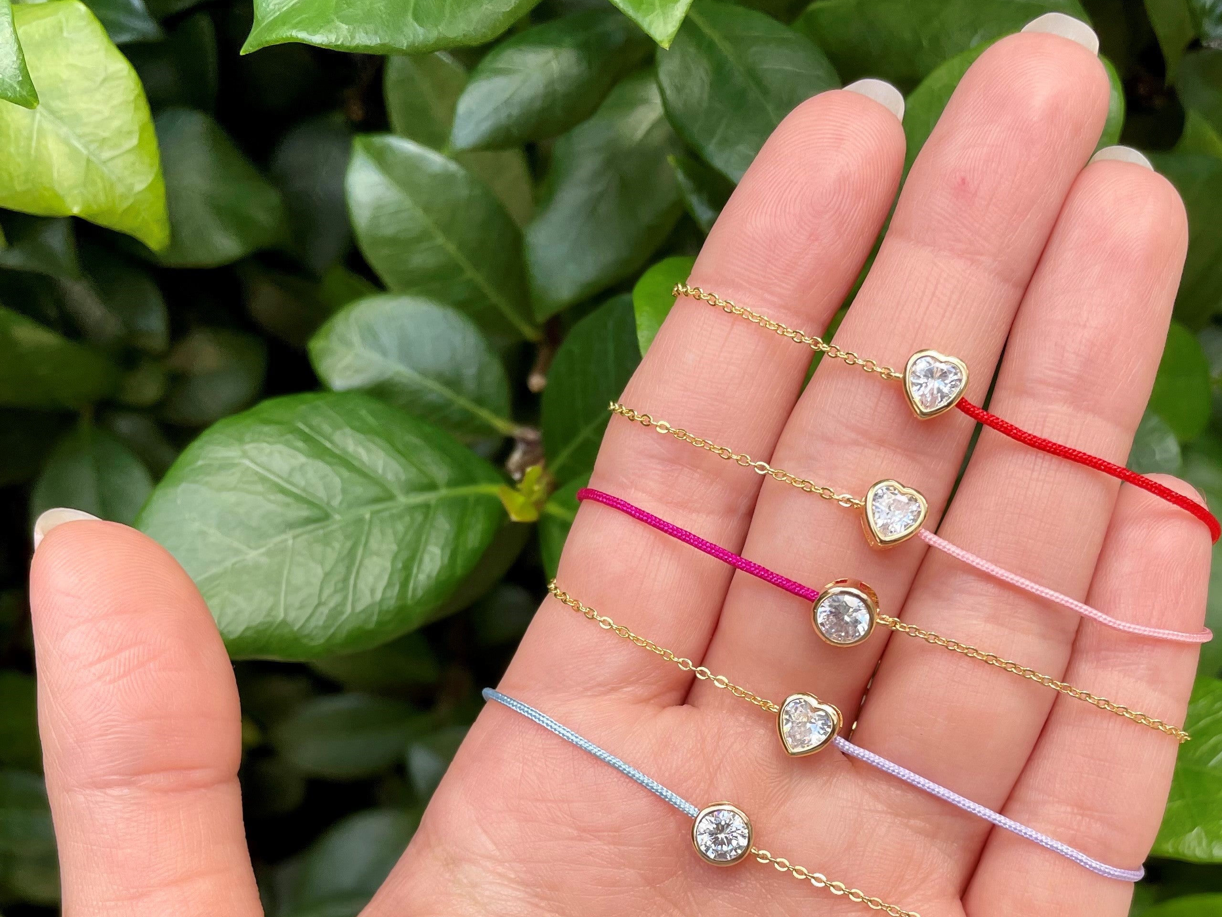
* **the green leaf at <325, 522> depth value:** 21 cm
* **pixel <273, 420> range from camera:** 21 cm
* **the cord bracelet at <736, 847> camera distance:** 21 cm
* **depth of pixel <1093, 441>:** 21 cm
* **range to pixel <818, 113>:** 20 cm
* **pixel <694, 715> z distance from camera:** 21 cm
